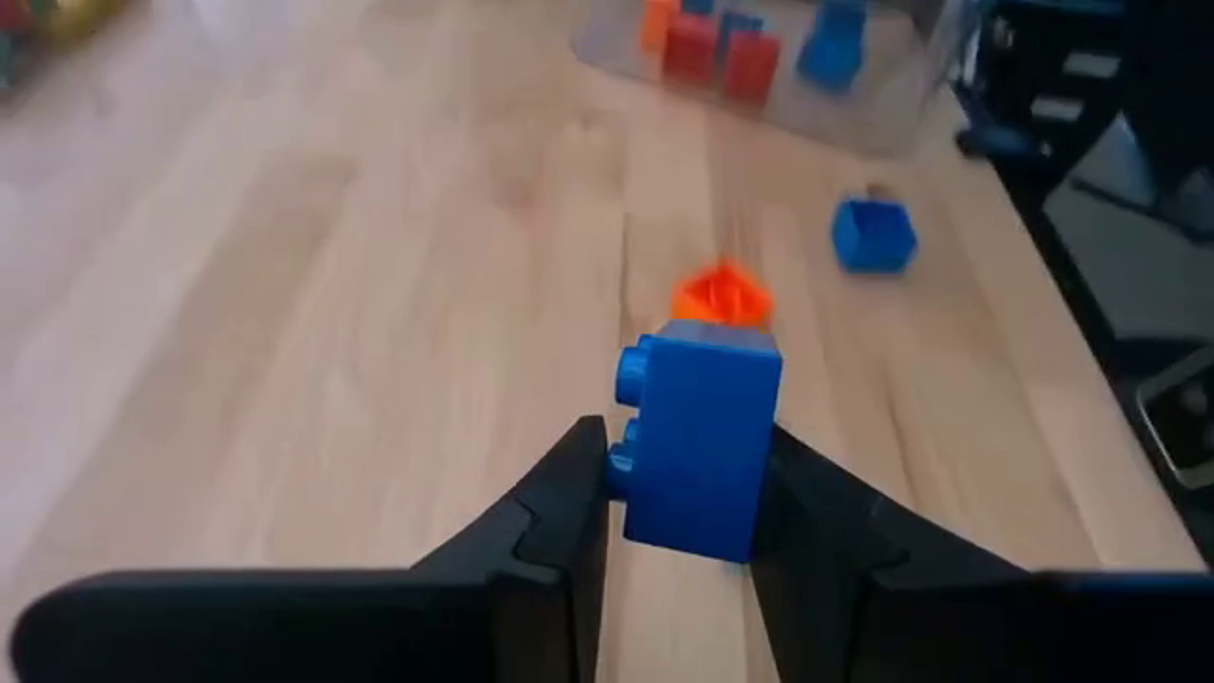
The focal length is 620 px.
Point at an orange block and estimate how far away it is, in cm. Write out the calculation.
Location: (723, 296)
Edges: (680, 287), (770, 297)
Size in the image = √((770 − 680)² + (297 − 287)²) = 91 px
Real size ≈ 3.9 cm
Distance = focal length × real size ÷ size in the image = 620 × 3.9 ÷ 91 = 26.6 cm
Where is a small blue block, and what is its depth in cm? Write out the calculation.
Location: (875, 238)
Edges: (875, 202), (875, 272)
Size in the image = 272 − 202 = 70 px
Real size ≈ 3.7 cm
Distance = focal length × real size ÷ size in the image = 620 × 3.7 ÷ 70 = 32.8 cm
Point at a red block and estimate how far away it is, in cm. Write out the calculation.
Location: (752, 57)
Edges: (725, 63), (774, 71)
Size in the image = √((774 − 725)² + (71 − 63)²) = 50 px
Real size ≈ 3.3 cm
Distance = focal length × real size ÷ size in the image = 620 × 3.3 ÷ 50 = 40.9 cm
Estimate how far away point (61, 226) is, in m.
0.281
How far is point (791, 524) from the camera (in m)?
0.076
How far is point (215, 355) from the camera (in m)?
0.248
